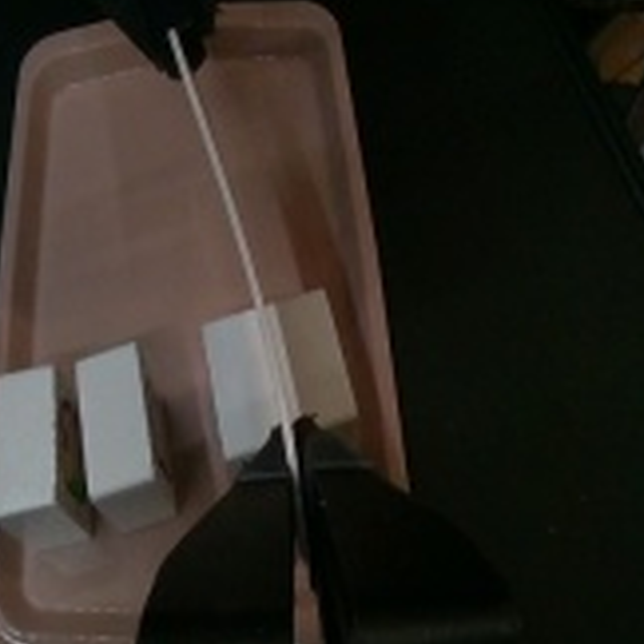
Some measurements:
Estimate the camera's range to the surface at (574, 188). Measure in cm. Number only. 28.2
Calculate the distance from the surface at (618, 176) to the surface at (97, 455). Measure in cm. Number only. 23.5
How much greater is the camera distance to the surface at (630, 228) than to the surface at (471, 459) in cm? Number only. 4.1
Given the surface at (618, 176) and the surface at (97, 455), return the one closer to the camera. surface at (97, 455)
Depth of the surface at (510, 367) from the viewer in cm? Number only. 25.0
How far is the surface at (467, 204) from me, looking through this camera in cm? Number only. 27.8
